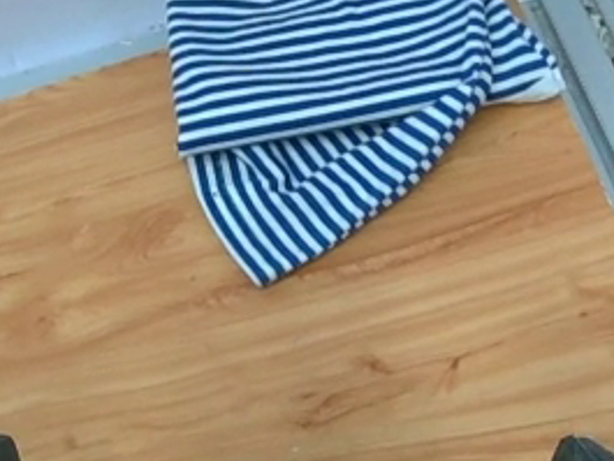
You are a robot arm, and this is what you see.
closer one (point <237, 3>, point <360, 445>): Point <360, 445>
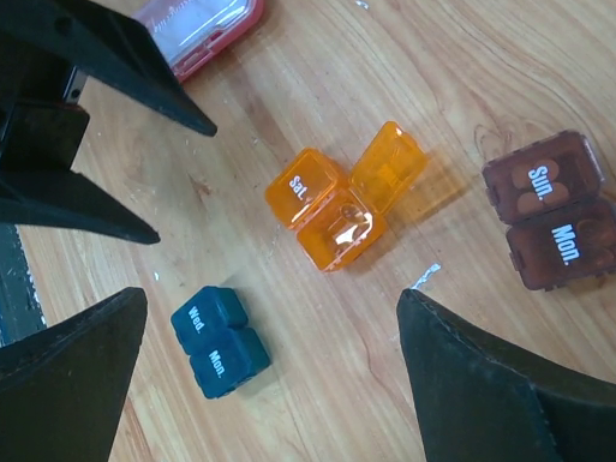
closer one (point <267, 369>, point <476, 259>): Point <476, 259>
